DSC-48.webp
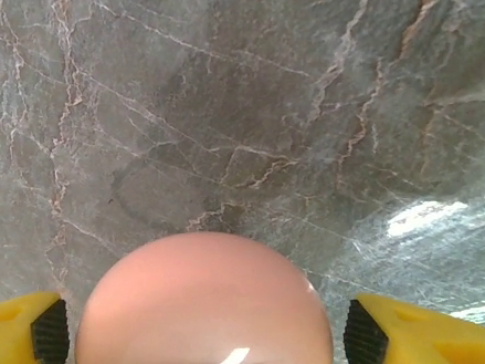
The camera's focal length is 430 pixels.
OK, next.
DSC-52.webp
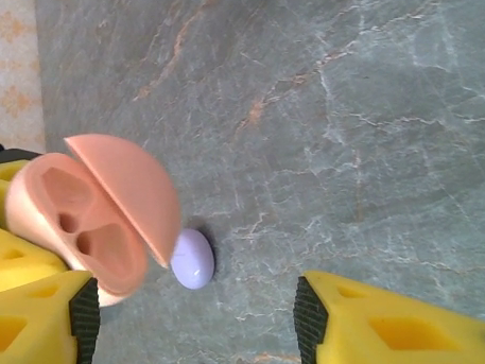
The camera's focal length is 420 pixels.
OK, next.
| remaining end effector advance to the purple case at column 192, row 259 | 19 cm |
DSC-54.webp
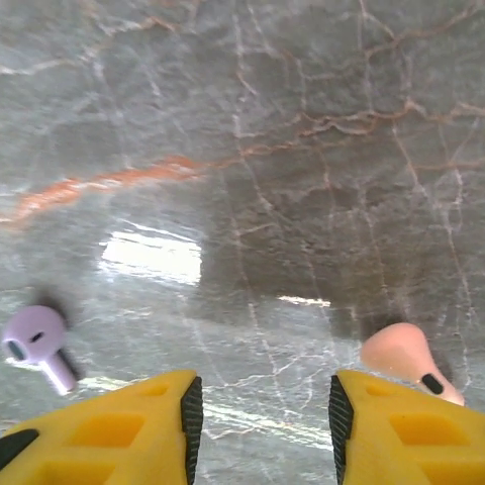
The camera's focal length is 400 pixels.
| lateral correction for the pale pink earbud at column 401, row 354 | right |
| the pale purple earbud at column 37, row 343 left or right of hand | left |
